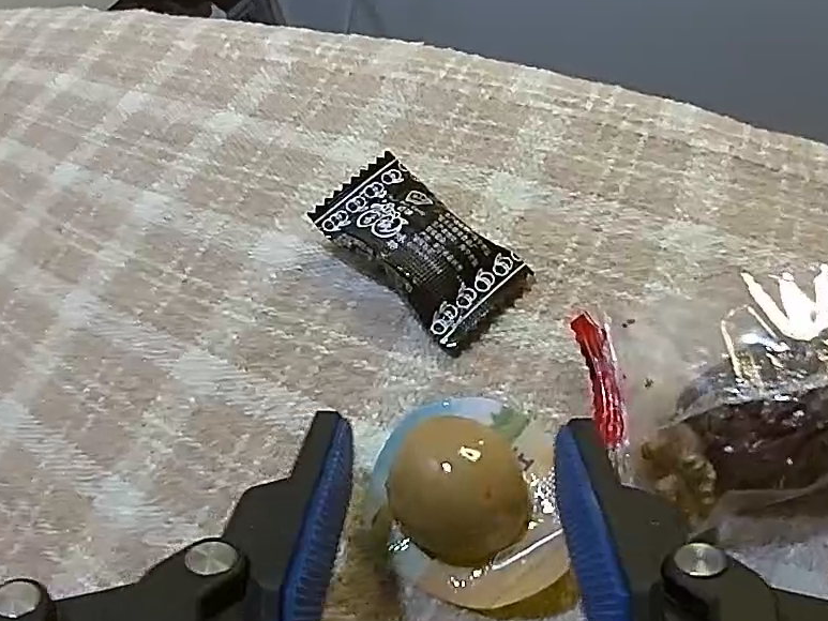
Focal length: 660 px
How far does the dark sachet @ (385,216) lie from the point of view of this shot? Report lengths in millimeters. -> 161
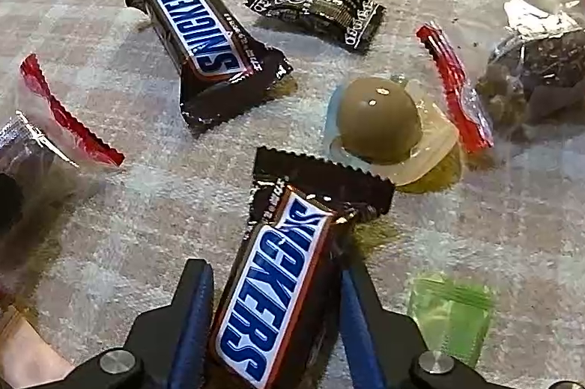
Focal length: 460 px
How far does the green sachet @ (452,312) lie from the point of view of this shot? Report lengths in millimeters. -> 114
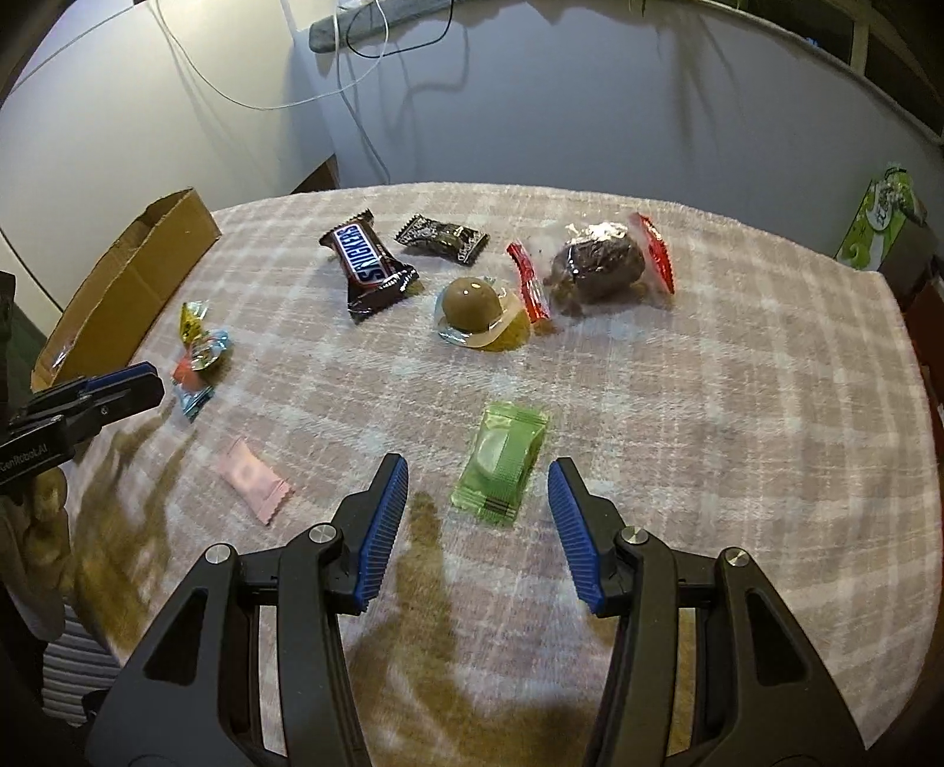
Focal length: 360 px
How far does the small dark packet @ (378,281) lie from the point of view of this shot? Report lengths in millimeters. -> 185
